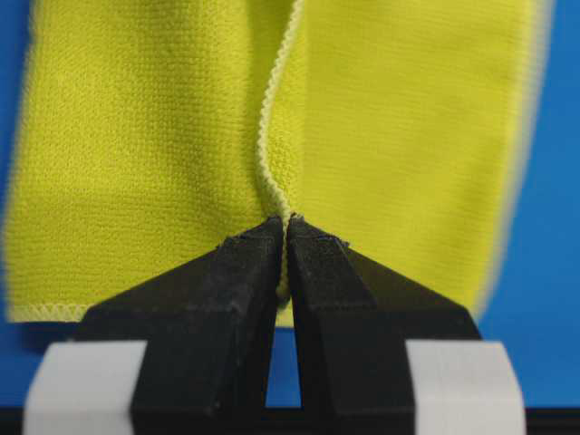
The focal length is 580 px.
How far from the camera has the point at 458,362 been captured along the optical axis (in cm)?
6.8

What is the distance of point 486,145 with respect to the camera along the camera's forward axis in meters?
0.160

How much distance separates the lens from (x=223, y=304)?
0.081 metres

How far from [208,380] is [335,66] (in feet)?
0.361

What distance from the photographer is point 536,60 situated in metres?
0.165

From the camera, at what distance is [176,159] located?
16.0cm

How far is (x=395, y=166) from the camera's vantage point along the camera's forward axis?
0.153 meters

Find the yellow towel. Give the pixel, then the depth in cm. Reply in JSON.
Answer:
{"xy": [137, 163], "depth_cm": 16.1}

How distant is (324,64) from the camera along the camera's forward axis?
159 mm

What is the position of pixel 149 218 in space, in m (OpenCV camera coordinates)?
(-0.036, 0.001, 0.159)

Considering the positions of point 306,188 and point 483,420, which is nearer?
point 483,420

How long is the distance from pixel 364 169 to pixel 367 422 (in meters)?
0.096

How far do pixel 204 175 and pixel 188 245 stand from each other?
0.065 feet

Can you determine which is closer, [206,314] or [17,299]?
[206,314]

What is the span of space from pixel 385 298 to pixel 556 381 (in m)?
0.101

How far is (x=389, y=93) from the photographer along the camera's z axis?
15.5cm

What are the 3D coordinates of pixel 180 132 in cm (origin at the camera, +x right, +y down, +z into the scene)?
(-2.7, -2.2, 16.0)

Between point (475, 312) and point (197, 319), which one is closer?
point (197, 319)
